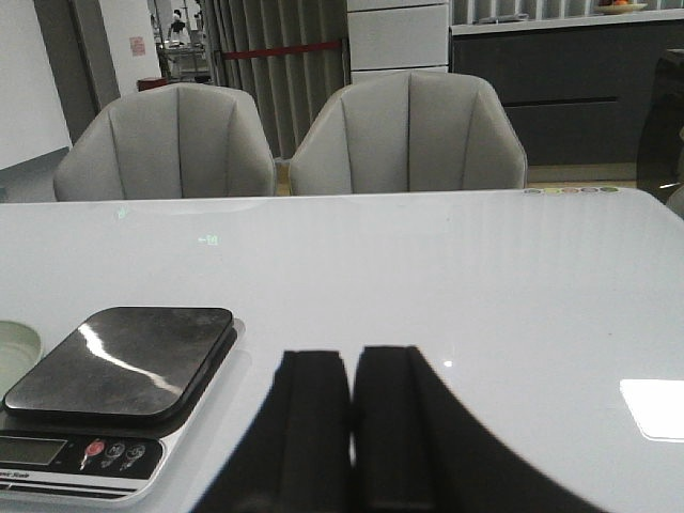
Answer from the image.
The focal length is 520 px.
In camera coordinates, point <330, 332> has a depth of 49.8 cm.
In camera coordinates, point <433, 182> has a depth of 113.0 cm.
In camera coordinates, point <633, 258> has a depth of 59.5 cm.
